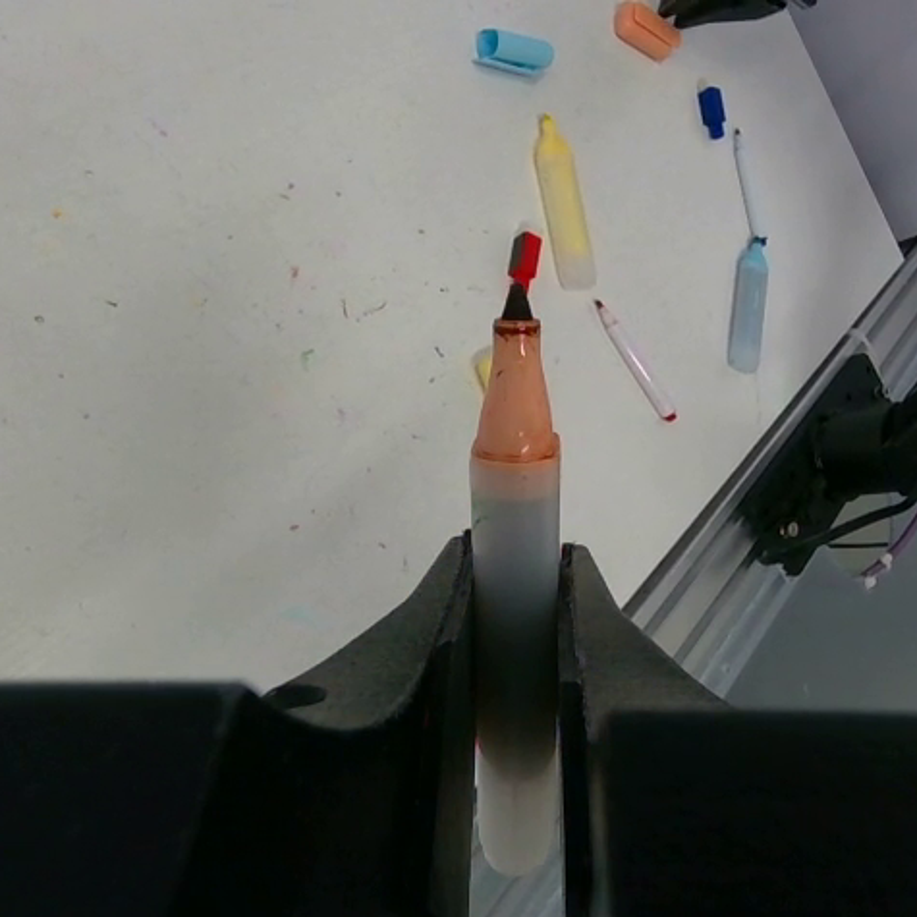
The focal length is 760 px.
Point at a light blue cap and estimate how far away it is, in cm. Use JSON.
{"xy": [527, 56], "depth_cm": 42.2}
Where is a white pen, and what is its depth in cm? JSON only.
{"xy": [626, 348], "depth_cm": 46.2}
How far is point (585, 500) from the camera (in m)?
0.43
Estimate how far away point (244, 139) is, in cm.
34.0
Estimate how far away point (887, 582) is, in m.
0.60
